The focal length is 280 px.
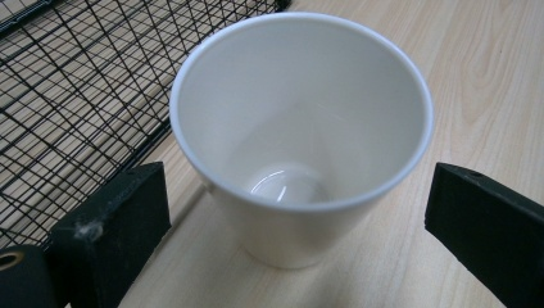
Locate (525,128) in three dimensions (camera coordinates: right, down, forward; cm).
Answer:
(17.6, -1.8, 19.2)

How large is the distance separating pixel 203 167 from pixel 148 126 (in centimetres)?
15.5

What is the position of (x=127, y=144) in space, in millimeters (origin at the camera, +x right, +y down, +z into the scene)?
(-101, -7, 193)

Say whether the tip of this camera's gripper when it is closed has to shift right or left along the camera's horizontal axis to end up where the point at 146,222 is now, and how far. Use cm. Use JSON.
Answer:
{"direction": "left", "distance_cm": 4.3}

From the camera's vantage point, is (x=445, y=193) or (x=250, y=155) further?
(x=250, y=155)

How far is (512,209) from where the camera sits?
0.065m

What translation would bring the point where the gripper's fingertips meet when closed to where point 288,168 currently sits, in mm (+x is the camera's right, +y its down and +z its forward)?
(0, 2, 63)

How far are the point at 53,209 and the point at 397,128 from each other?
0.194 metres

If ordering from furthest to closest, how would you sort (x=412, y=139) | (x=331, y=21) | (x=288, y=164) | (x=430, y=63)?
(x=430, y=63)
(x=288, y=164)
(x=331, y=21)
(x=412, y=139)

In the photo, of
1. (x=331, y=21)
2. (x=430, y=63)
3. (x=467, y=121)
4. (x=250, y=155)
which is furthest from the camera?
(x=430, y=63)

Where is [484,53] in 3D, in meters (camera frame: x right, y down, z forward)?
(0.178, -0.085, 0.232)

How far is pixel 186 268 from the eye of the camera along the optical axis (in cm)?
14.9

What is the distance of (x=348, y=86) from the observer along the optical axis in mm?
109

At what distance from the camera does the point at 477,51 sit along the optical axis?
0.763 feet

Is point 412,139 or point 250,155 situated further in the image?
point 250,155

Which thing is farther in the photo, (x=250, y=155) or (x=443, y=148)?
(x=443, y=148)

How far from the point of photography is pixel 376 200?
0.213ft

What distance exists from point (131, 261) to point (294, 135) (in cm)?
10.0

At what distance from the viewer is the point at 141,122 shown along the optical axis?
201 mm

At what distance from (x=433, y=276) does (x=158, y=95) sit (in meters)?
0.216

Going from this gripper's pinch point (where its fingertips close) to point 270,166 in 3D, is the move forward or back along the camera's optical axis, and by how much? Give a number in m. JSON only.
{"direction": "forward", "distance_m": 0.057}

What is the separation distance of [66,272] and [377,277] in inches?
5.42

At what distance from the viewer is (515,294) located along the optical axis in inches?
2.59

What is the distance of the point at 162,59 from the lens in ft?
0.772

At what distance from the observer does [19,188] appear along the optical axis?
0.175 metres

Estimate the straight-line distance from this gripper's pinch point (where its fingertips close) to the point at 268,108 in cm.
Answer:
3.4
